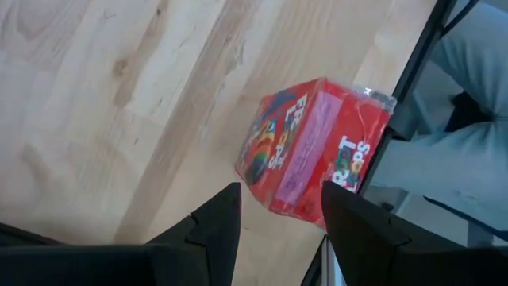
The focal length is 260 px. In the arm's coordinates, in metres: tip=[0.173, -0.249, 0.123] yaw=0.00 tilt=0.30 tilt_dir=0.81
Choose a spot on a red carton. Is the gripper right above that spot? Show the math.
Red carton: at (313, 147)
Spot straight below the gripper: (270, 181)
Offset right in the picture ≈ 0.020 m
Offset up in the picture ≈ 0.016 m
Picture right, in the arm's axes = (cos(yaw), sin(yaw)) = (cos(0.00), sin(0.00)) = (1.000, 0.000)
Picture up, in the arm's axes = (-sin(yaw), cos(yaw)) = (0.000, 1.000)
Move = offset right · picture right + offset up · picture up = 0.020 · (1.000, 0.000) + 0.016 · (0.000, 1.000) = (0.020, 0.016) m
New position = tip + move = (0.173, -0.249) + (0.020, 0.016) = (0.193, -0.233) m
Length of the move = √(0.020² + 0.016²) = 0.026 m
Lined up (within 0.02 m)? 0.026 ≥ 0.02, so no
